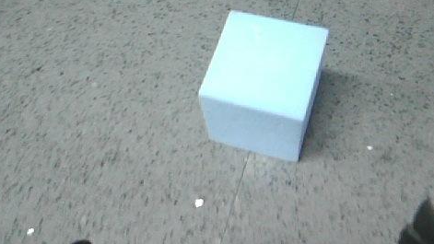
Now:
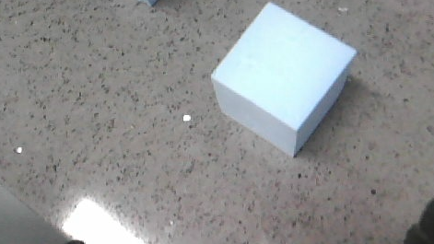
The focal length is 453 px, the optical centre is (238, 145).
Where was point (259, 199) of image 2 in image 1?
[64, 152]
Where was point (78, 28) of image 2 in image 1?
out of view
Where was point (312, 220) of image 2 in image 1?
[118, 153]
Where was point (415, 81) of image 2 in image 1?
[181, 16]
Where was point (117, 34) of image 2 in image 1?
out of view
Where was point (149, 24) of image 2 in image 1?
out of view
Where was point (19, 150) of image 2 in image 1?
out of view
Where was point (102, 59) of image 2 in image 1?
out of view
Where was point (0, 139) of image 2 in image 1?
out of view
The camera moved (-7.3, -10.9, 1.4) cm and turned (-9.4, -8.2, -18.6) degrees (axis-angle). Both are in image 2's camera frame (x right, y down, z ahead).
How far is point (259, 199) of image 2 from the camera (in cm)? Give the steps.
Match in image 1: (64, 152)
Lens distortion: small
Corrected for the turn = (64, 152) rotated by (9.4, 8.2, 18.6) degrees = (150, 35)
Disparity in y = 35 − 199 = -164 px
Pixels from centre = 35 − 145 = -110 px
Depth = (focal length × move down − pixels from centre × move ahead) ÷ disparity = (453 × (-10.9) − (-110) × 1.4) ÷ (-164) = (-4937.7 − (-154)) ÷ (-164) = -4783.7 ÷ (-164) = 29.2 cm
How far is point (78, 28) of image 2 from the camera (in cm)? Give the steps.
Match in image 1: out of view, so can't triangulate
Depth by eye ≈ 33.9 cm
